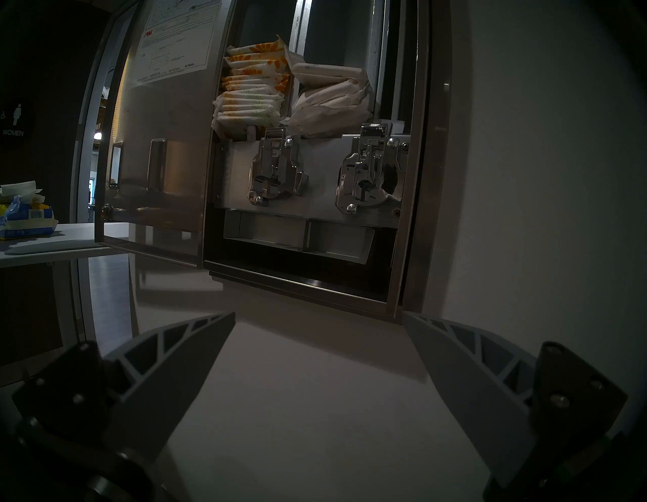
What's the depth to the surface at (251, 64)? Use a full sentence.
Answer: The surface at (251, 64) lies at roughly 12 inches from the camera.
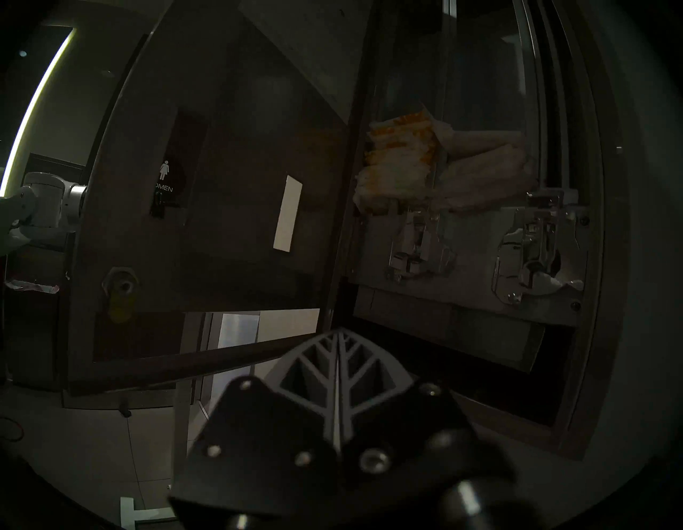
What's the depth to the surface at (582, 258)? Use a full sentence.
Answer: The surface at (582, 258) lies at roughly 7 inches from the camera.
